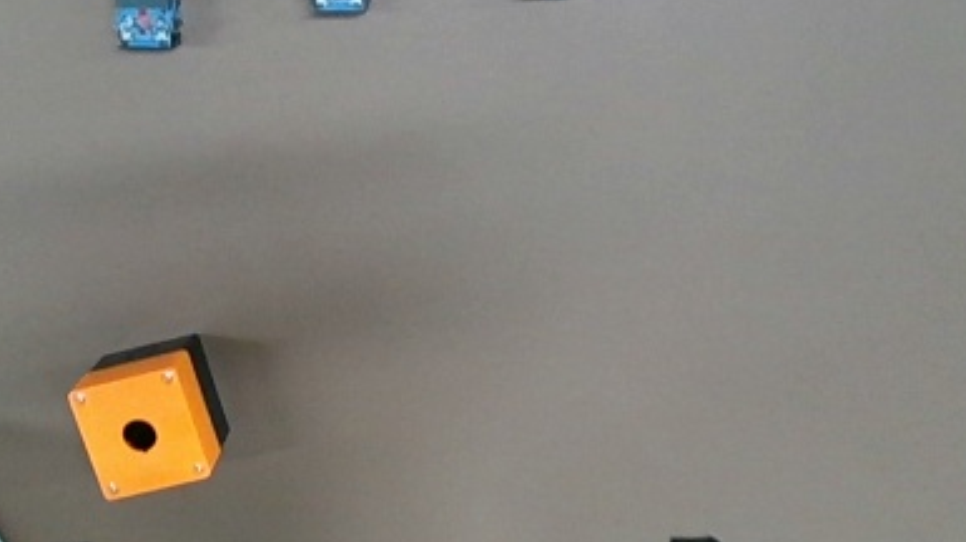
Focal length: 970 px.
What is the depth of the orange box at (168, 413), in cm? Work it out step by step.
Physical size ≈ 8.7 cm
Edges: (84, 441), (217, 397)
Apparent size = √((217 − 84)² + (441 − 397)²) = 140 px
Distance = focal length × physical size ÷ apparent size = 970 × 8.7 ÷ 140 = 60.3 cm
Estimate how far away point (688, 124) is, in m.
0.63
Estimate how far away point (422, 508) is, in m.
0.69
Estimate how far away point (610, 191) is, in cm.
64.2
